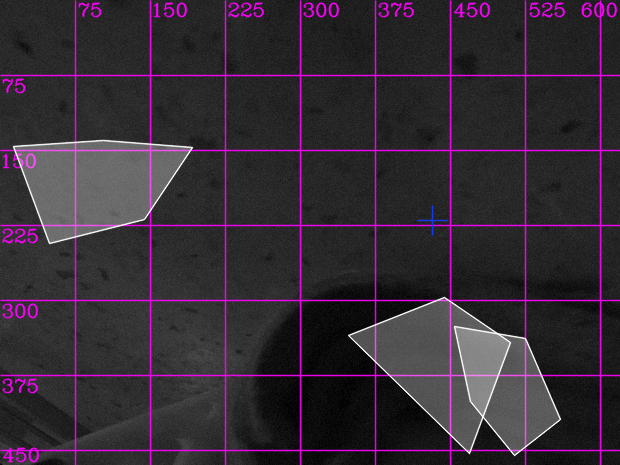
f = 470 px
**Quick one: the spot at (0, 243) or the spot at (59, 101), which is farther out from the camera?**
The spot at (0, 243)

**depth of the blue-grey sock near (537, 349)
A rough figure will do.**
~0.07 meters

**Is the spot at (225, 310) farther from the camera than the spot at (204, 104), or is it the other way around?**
The spot at (225, 310)

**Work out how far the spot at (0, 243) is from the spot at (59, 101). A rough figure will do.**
~0.05 meters

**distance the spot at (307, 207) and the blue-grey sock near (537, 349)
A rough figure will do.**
~0.04 meters

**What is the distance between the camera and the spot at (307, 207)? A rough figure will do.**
~0.07 meters

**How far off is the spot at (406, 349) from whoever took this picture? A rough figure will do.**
~0.08 meters

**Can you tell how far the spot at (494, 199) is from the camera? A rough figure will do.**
~0.06 meters

